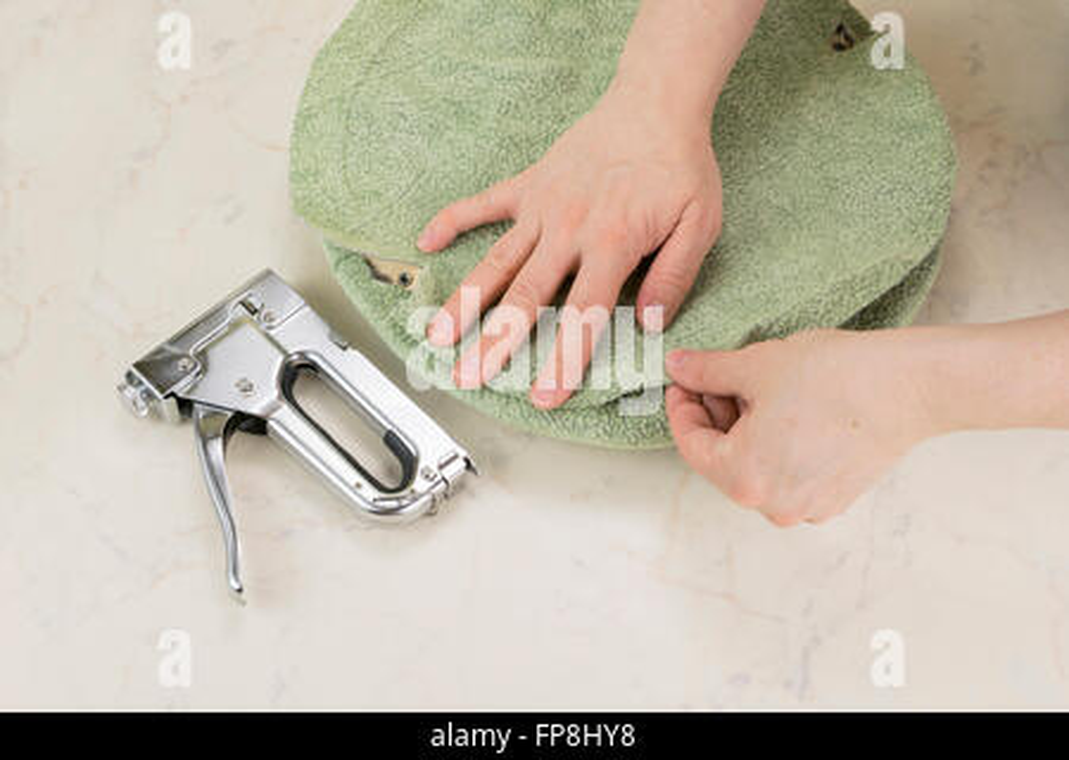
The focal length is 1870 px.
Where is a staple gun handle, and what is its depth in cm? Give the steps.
Position in the image: (217, 483)
Edge pixels: (205, 407), (238, 599)
Apparent span = sqrt((238 - 205)^2 + (599 - 407)^2) = 195 px
Actual span: about 8.8 cm
Depth = focal length * actual span / apparent span = 1870 * 8.8 / 195 = 84.4 cm
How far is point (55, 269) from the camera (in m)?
0.914
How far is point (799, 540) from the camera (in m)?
0.848
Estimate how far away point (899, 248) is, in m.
0.856
